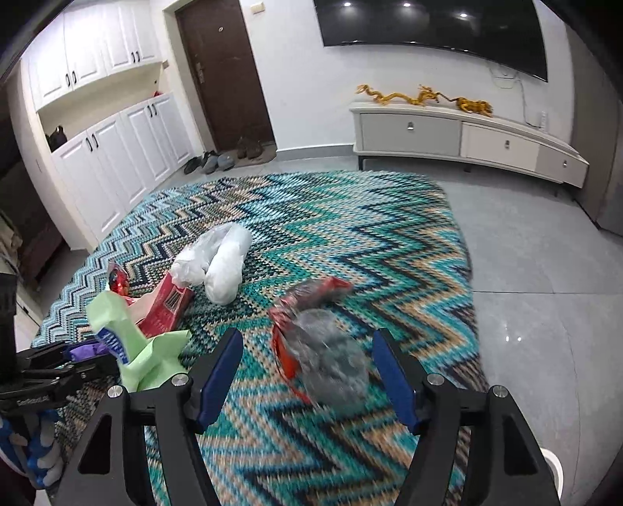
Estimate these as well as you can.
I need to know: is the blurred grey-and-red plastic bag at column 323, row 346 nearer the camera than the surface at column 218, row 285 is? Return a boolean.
true

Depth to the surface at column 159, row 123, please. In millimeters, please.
~1611 mm

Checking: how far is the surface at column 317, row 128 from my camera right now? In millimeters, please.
~1448 mm

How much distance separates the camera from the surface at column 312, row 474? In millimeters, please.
~93 mm

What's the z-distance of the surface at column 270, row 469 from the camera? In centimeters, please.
~9.8 cm

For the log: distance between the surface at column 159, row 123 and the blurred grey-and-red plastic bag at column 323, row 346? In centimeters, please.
~249.5 cm

